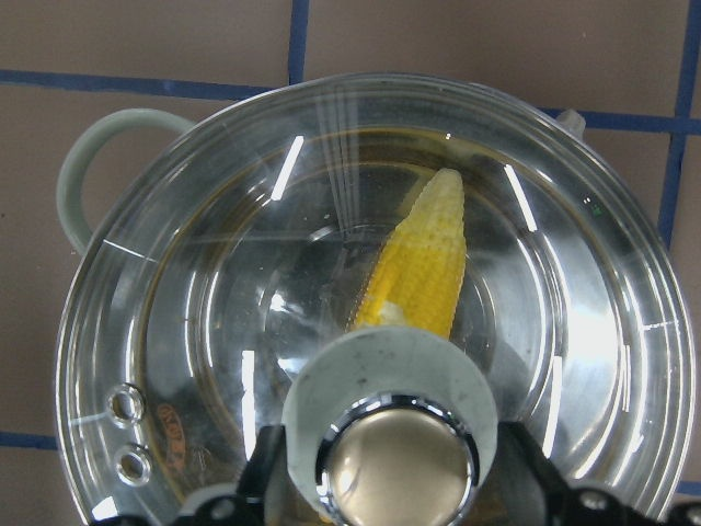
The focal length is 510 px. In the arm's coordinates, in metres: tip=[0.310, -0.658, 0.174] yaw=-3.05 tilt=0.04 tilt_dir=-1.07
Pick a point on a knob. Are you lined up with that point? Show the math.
Knob: pixel (394, 465)
Spot straight below the gripper: (391, 450)
Error right in the image ≈ 0.001 m
Error up in the image ≈ 0.006 m (as if seen from straight overhead; perspective puts the point's pixel below the landing spot)
Image right, in the arm's axes = (cos(yaw), sin(yaw)) = (cos(-3.05), sin(-3.05)) = (-0.996, -0.091)
Image up, in the arm's axes = (-sin(yaw), cos(yaw)) = (0.091, -0.996)
Move = error right × image right + error up × image up = 0.001 × (-0.996, -0.091) + 0.006 × (0.091, -0.996) = (0.000, -0.006) m
Target = tip + move = (0.310, -0.658) + (0.000, -0.006) = (0.310, -0.664) m
Length of the move = √(0.000² + (-0.006)²) = 0.006 m
Lined up (within 0.02 m)? 0.006 < 0.02, so yes
